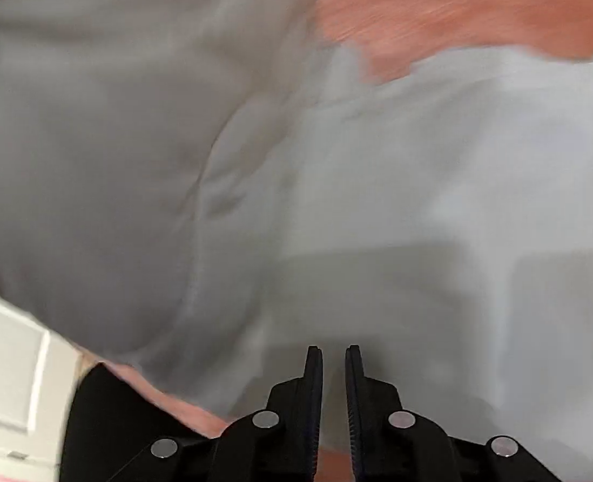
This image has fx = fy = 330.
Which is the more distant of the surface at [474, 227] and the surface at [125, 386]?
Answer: the surface at [125, 386]
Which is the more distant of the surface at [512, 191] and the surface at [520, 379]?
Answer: the surface at [512, 191]
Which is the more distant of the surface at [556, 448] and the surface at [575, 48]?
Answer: the surface at [575, 48]
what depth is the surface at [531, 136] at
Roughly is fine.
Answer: 0.13 meters
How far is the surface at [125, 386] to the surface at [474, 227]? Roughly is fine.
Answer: 0.33 meters
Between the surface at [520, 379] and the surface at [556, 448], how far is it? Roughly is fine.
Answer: 0.04 meters
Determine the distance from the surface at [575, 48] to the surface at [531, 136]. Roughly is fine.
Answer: 0.21 meters
